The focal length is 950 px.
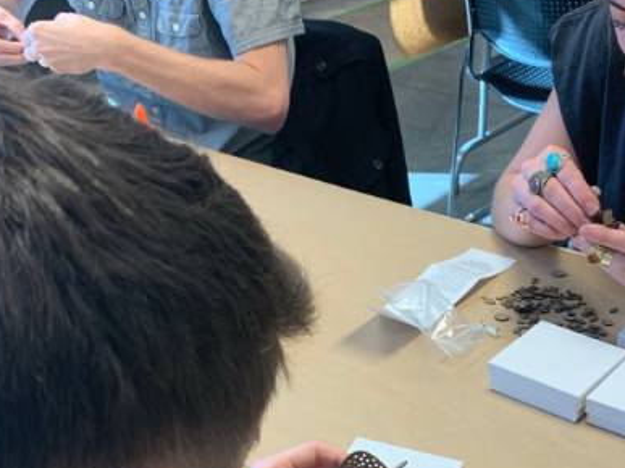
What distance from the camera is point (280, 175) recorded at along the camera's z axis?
155 centimetres

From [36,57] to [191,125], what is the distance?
0.32 metres

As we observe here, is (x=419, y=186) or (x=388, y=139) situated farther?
(x=419, y=186)

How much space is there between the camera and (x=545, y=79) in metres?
2.70

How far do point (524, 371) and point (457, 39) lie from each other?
2.46m

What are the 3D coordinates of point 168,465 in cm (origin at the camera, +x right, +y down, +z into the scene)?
(-8, 13, 53)

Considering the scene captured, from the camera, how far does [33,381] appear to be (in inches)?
17.8

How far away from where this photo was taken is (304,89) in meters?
1.88

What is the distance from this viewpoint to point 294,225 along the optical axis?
139 centimetres

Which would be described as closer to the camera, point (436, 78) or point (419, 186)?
point (419, 186)

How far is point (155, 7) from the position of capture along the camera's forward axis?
1.86 meters

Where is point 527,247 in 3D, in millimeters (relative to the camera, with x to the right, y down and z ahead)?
(303, 19, 1324)

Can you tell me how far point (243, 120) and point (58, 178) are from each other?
1.26 meters

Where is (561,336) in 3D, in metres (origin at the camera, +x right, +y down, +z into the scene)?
(0.29, 0.12, 1.08)

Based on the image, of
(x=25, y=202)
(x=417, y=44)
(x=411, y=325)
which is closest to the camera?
(x=25, y=202)

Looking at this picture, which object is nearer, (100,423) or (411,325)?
(100,423)

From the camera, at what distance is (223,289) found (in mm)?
530

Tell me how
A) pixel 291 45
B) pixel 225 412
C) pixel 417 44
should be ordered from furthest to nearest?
pixel 417 44 > pixel 291 45 > pixel 225 412

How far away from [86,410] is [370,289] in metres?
0.78

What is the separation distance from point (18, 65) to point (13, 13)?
0.48 meters

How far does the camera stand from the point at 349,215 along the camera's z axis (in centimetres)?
142

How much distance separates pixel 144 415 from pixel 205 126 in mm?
1364

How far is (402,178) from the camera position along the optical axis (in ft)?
6.61
